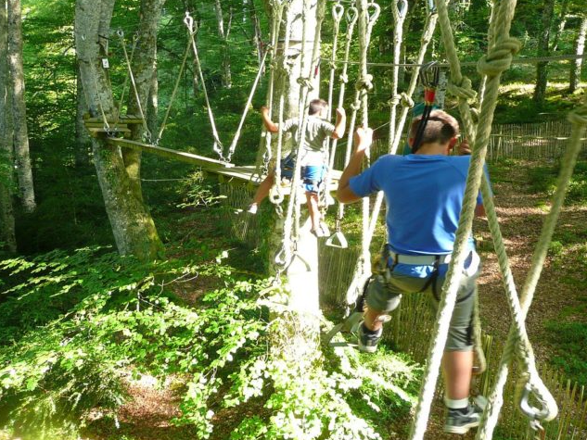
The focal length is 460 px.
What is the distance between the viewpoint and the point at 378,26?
9.55 meters

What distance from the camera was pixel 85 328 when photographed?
3630 millimetres

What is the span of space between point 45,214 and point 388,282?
6.60 meters

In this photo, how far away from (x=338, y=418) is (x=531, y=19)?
51.1ft

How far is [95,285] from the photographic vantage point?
377 cm

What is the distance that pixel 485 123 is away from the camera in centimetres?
87

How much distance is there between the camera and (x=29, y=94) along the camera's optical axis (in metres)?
9.59

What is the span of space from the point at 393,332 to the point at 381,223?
10.1 ft

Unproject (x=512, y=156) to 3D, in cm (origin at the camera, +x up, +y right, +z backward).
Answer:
(143, 485, -1036)

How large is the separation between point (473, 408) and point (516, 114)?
11.9 metres

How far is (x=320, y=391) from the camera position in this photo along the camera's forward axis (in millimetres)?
2967

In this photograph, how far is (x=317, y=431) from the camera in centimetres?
279

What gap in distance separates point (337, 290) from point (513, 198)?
4.44 metres

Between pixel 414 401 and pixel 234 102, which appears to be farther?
pixel 234 102

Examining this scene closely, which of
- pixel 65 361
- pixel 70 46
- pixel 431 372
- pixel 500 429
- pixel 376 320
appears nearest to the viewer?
pixel 431 372

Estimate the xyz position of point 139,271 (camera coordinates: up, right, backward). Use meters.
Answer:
(-0.43, -1.28, -3.82)

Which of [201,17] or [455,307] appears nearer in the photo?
[455,307]

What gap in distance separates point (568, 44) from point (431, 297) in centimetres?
1741

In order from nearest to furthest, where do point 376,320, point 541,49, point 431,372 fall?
1. point 431,372
2. point 376,320
3. point 541,49

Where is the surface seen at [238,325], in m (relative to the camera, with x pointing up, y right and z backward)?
(-0.71, -0.37, -3.14)

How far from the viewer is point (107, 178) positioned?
17.1 ft

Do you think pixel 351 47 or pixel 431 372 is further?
pixel 351 47

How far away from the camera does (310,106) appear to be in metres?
3.23
